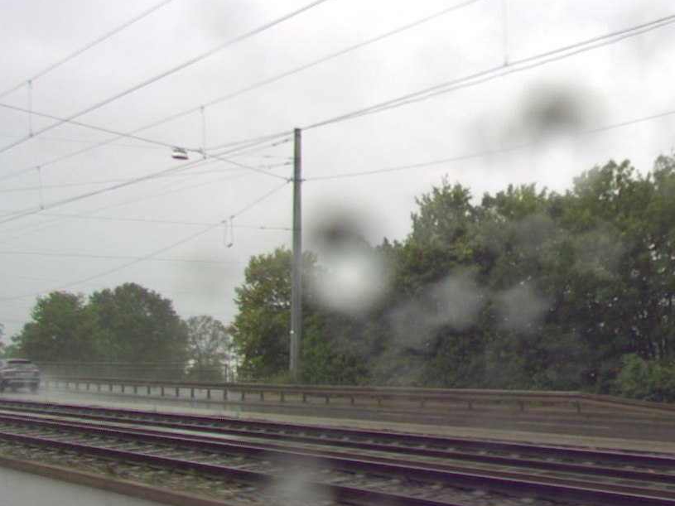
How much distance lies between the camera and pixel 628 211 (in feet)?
96.1

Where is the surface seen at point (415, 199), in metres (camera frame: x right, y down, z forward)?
(3.43, -2.22, 36.14)

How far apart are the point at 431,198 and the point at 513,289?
7.72 meters

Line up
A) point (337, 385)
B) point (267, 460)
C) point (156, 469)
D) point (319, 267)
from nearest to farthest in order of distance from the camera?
1. point (156, 469)
2. point (267, 460)
3. point (337, 385)
4. point (319, 267)

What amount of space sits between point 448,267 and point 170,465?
2321 cm

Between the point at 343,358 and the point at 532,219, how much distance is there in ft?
35.3

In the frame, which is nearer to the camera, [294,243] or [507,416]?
[507,416]

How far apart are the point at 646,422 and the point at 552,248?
44.5 feet

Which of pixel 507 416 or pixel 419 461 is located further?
pixel 507 416

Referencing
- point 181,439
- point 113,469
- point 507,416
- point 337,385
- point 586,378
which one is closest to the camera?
point 113,469

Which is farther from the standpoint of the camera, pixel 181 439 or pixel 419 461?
pixel 181 439

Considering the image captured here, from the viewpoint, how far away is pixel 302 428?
16273 millimetres

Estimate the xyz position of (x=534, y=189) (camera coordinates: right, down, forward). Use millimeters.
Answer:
(7674, -2481, 31877)

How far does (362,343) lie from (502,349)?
7.69 metres

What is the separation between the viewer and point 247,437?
49.0 feet

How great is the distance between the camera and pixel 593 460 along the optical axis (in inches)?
431

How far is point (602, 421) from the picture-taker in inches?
859

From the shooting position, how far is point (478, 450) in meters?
12.8

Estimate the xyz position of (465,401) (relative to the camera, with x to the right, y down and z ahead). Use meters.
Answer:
(4.71, 5.32, 30.17)

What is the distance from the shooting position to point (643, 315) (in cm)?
2823

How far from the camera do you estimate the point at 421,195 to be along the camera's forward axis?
35.9m

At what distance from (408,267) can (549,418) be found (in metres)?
11.4

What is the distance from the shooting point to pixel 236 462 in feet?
37.9
